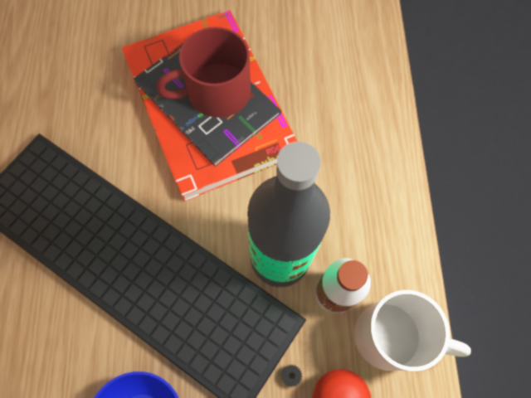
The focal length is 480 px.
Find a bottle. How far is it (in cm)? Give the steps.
Location: (343, 285)
Opposite edges: (329, 266), (355, 304)
Apparent size = √((355 - 329)² + (304 - 266)²) = 46 px
Real size ≈ 4.7 cm
Depth = focal length × real size / apparent size = 480 × 4.7 / 46 = 49.0 cm
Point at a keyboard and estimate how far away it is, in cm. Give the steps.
Location: (144, 272)
Opposite edges: (108, 314), (170, 225)
Apparent size = √((170 - 108)² + (314 - 225)²) = 108 px
Real size ≈ 12.9 cm
Depth = focal length × real size / apparent size = 480 × 12.9 / 108 = 57.3 cm
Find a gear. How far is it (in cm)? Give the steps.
Location: (296, 377)
Opposite edges: (281, 376), (302, 376)
Apparent size = 302 - 281 = 21 px
Real size ≈ 2.4 cm
Depth = focal length × real size / apparent size = 480 × 2.4 / 21 = 54.9 cm
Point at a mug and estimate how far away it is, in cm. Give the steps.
Location: (212, 65)
Opposite edges: (195, 108), (229, 29)
Apparent size = √((229 - 195)² + (108 - 29)²) = 86 px
Real size ≈ 10.8 cm
Depth = focal length × real size / apparent size = 480 × 10.8 / 86 = 60.3 cm
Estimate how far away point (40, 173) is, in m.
0.64
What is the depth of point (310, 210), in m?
0.40
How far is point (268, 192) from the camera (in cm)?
40.3
